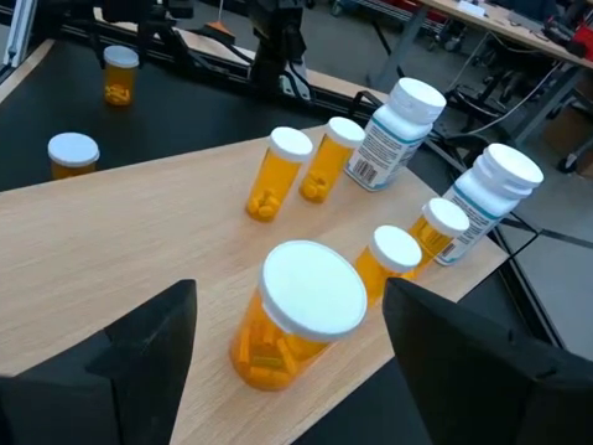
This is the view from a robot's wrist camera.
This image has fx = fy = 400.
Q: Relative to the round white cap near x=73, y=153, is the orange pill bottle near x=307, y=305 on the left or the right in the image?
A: right
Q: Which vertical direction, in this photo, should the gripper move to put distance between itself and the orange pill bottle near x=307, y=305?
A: up
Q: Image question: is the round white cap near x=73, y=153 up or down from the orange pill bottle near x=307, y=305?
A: up
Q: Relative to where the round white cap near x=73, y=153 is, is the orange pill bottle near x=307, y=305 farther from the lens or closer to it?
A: closer
